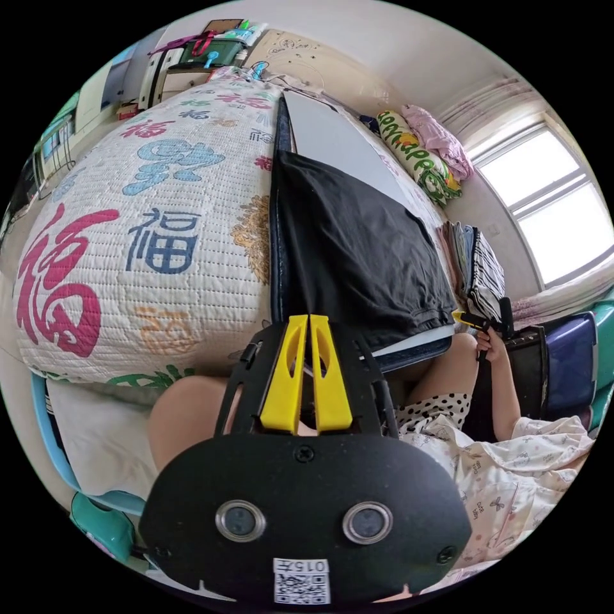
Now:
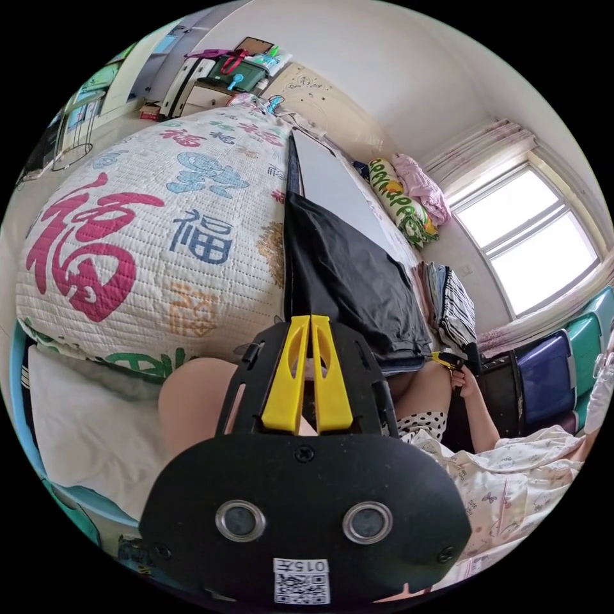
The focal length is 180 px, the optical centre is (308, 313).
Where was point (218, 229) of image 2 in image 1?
[180, 225]
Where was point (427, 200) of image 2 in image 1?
[446, 153]
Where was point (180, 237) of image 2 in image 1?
[136, 250]
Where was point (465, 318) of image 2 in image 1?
[495, 288]
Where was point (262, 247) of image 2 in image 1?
[240, 233]
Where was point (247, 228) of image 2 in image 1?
[220, 212]
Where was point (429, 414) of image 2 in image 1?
[452, 396]
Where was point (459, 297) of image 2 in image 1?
[489, 263]
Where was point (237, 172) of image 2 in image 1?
[210, 147]
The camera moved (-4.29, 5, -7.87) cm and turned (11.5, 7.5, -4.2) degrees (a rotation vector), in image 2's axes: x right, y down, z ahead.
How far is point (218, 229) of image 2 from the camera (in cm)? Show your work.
Match in image 1: (180, 225)
Lens distortion: too large to triangulate
Depth by eye ≈ 28.5 cm
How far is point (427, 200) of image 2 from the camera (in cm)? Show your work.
Match in image 1: (446, 153)
Lens distortion: too large to triangulate
Depth by eye ≈ 152.2 cm
